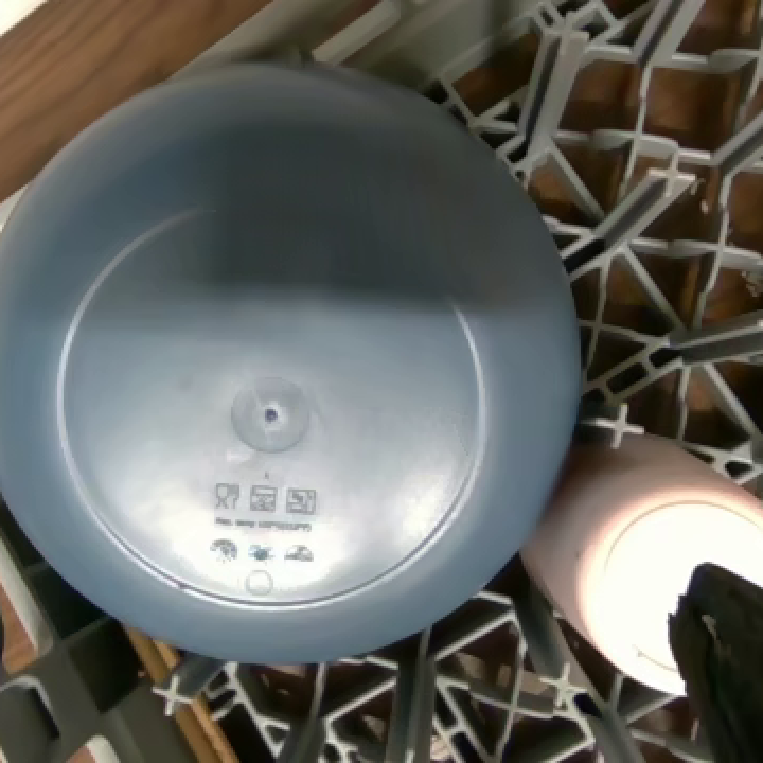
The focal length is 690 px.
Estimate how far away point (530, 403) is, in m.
0.192
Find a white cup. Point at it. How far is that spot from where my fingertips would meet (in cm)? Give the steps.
Where the fingertips would meet: pixel (325, 631), depth ≈ 9.5 cm
White cup: pixel (651, 516), depth ≈ 17.8 cm
Forward = object depth - fingertip depth = 17.8 - 9.5 = 8.3 cm
Right of the fingertips ≈ 8.5 cm
Down from the fingertips ≈ 0.1 cm
Straight-line distance = √(forward² + right² + down²) = √(8.3² + 8.5² + 0.1²) = 11.9 cm
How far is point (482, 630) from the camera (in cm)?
27.1
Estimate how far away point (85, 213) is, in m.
0.184
